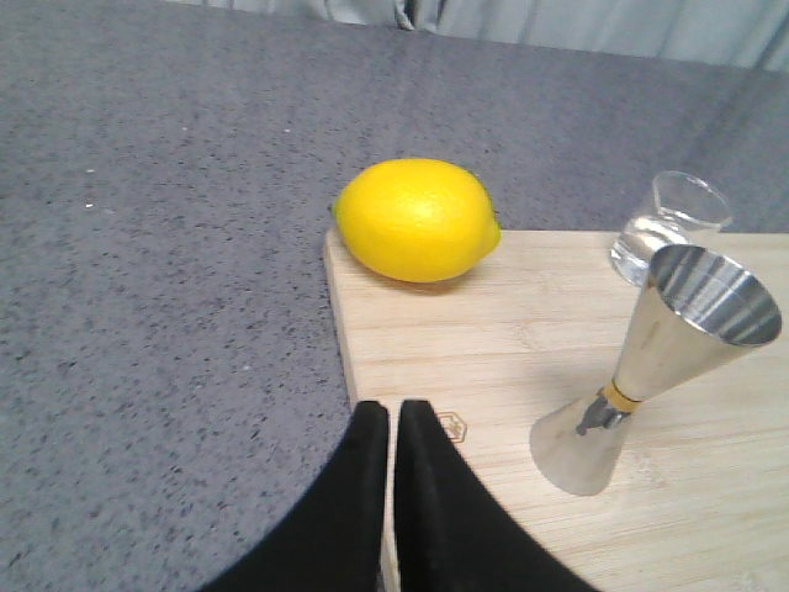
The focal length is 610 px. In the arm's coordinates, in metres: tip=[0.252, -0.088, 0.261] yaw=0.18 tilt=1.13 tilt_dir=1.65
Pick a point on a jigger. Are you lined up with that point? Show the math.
Jigger: at (640, 370)
Going straight down, the gripper lands: below the picture
Offset right in the picture ≈ 0.107 m
Offset up in the picture ≈ 0.073 m
Picture right, in the arm's axes = (cos(yaw), sin(yaw)) = (cos(0.18), sin(0.18)) = (0.984, 0.179)
Picture up, in the arm's axes = (-sin(yaw), cos(yaw)) = (-0.179, 0.984)
Move = offset right × picture right + offset up × picture up = 0.107 × (0.984, 0.179) + 0.073 × (-0.179, 0.984) = (0.092, 0.091) m
Target = tip + move = (0.252, -0.088) + (0.092, 0.091) = (0.344, 0.003) m
Distance to move = √(0.092² + 0.091²) = 0.129 m
Lined up (within 0.02 m)? 0.129 ≥ 0.02, so no
